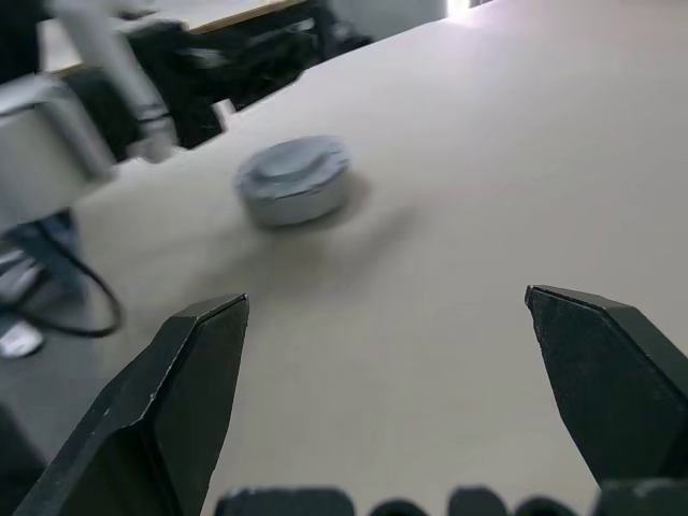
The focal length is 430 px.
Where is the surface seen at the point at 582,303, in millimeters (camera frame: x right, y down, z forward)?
(48, 9, 83)

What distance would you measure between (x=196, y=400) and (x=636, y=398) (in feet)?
0.24

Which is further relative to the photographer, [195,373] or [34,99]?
[34,99]

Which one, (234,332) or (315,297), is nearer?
(234,332)

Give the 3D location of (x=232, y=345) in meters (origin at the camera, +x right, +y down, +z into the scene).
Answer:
(-0.022, 0.019, 0.090)

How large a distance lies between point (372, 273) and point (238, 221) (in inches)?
5.48

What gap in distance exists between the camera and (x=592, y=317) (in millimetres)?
79

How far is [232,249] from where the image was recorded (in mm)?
324

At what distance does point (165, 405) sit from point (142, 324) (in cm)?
24.1

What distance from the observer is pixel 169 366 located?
6.6 centimetres

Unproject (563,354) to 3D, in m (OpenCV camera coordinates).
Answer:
(0.047, 0.020, 0.088)

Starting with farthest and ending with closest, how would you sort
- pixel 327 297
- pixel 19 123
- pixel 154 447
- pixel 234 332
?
pixel 327 297 → pixel 19 123 → pixel 234 332 → pixel 154 447

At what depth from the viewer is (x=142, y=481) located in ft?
0.20

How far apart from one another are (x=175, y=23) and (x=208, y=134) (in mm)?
60

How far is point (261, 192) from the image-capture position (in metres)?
0.33

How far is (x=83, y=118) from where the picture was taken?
20.3 centimetres

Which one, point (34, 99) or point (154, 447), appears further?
point (34, 99)

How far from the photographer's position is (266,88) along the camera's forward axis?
0.27 meters

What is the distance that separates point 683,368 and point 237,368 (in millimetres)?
80

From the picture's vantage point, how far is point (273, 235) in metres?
0.33

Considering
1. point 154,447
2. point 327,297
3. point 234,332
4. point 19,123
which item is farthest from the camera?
point 327,297

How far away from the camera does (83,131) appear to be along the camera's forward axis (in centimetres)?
20.3

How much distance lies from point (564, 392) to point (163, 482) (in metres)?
0.08
